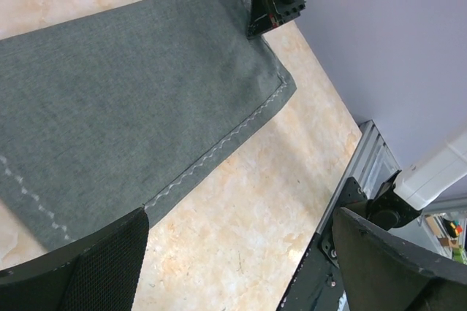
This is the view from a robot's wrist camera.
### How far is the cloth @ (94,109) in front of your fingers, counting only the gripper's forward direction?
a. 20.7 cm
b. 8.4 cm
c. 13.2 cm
a. 20.7 cm

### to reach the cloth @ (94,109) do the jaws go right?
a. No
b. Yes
a. No

